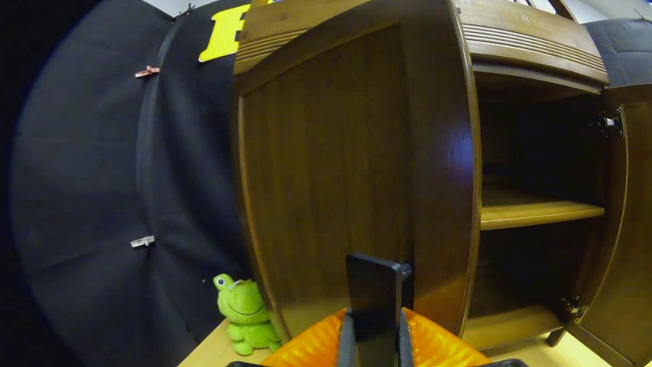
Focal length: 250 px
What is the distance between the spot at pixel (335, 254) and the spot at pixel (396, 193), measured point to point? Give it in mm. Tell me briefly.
Somewhere around 55 mm.

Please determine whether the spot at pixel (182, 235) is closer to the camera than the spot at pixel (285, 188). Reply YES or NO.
NO

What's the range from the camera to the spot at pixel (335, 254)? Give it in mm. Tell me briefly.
132 mm, roughly.

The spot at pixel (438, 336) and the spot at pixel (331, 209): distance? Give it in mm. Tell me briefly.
approx 88 mm

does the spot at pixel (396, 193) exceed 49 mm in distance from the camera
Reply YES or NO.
YES

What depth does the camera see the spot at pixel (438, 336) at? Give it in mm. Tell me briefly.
72 mm.

